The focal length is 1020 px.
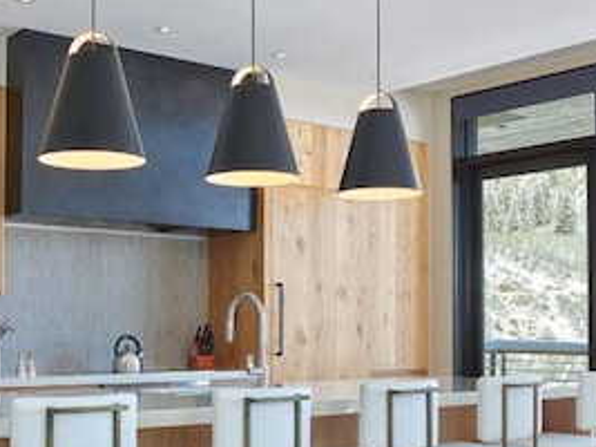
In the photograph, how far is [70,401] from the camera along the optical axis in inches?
100

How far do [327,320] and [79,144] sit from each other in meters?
3.47

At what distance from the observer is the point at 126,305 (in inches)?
253

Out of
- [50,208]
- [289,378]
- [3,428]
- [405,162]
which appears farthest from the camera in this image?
[289,378]

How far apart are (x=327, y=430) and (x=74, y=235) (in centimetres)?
277

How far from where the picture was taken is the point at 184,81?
6.14 m

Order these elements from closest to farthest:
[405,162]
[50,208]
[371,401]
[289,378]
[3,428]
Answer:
[3,428], [371,401], [405,162], [50,208], [289,378]

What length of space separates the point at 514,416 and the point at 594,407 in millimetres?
553

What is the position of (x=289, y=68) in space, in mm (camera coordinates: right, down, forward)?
(-63, -978, 6557)

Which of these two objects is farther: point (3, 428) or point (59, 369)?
point (59, 369)

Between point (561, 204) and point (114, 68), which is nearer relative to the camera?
point (114, 68)

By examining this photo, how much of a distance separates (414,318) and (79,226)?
2492 mm

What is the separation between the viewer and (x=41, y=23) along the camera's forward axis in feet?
17.7

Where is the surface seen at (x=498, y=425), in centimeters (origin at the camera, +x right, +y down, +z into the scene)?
(74, 75, 384)

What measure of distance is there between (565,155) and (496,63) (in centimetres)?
79

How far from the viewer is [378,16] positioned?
5547 mm

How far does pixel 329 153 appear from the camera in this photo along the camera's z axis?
6.96 meters

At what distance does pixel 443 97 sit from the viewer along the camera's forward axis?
7514mm

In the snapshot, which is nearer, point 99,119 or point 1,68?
point 99,119

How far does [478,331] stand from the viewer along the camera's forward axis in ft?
23.6

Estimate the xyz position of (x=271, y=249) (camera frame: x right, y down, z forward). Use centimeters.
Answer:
(-17, 16, 645)

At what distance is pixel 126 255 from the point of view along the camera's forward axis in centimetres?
647

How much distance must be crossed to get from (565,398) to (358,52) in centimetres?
245
